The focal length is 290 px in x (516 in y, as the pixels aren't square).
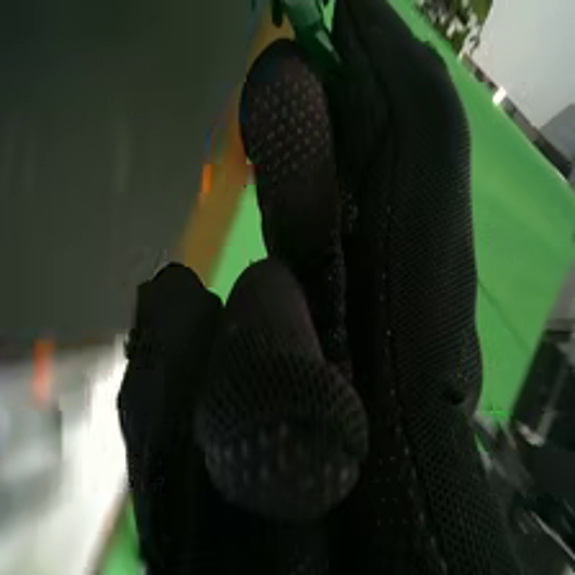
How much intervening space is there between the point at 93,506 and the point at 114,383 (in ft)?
0.418

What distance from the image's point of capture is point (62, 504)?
0.287 metres

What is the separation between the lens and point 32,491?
237mm

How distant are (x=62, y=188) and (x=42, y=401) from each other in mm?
105

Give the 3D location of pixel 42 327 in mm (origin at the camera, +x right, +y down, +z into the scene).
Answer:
(-163, 16, 189)

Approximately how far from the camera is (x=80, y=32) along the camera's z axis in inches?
5.81

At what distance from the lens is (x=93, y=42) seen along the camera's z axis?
0.155 metres

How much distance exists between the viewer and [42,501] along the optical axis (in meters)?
0.255

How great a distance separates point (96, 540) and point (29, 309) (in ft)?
1.066

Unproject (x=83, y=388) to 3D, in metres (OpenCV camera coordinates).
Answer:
(-0.184, 0.052, 0.255)

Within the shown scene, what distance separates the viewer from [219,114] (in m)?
0.300

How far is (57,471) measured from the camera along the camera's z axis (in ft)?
0.854

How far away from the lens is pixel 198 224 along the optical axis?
351 mm

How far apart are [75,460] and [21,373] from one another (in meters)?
0.123
